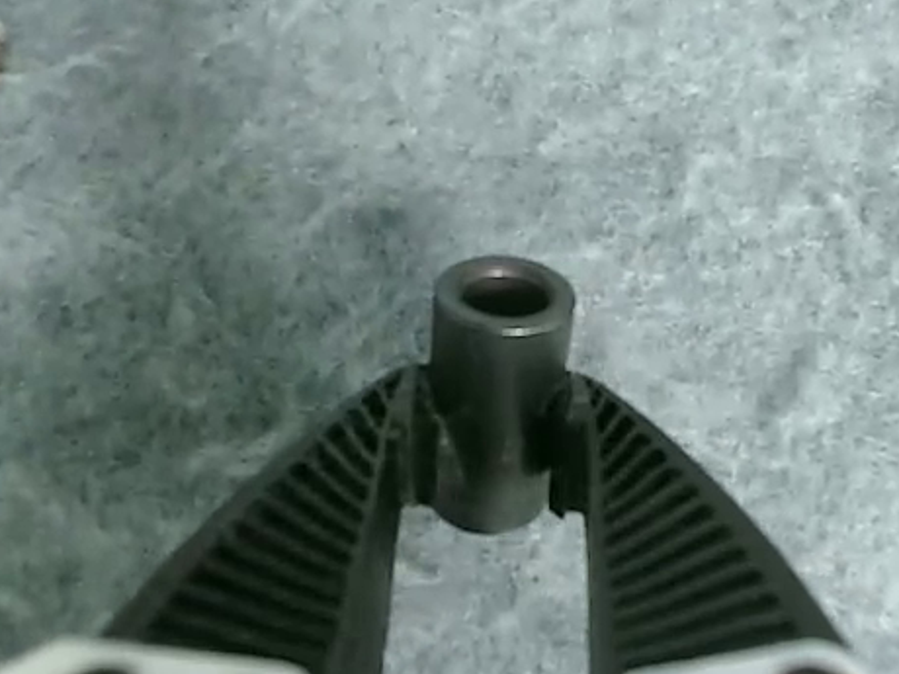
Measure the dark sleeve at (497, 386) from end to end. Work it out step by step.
True size ≈ 4.1 cm
Edge pixels: (487, 533), (506, 256)
Size in the image = sqrt((506 - 487)^2 + (533 - 256)^2) = 278 px
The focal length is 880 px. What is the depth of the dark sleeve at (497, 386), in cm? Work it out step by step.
Depth = focal length * true size / size in the image = 880 * 4.1 / 278 = 13.0 cm
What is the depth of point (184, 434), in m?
0.17
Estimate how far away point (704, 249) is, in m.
0.17
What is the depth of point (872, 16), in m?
0.18
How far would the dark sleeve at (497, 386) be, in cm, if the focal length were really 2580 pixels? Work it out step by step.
Depth = focal length * true size / size in the image = 2580 * 4.1 / 278 = 38.1 cm
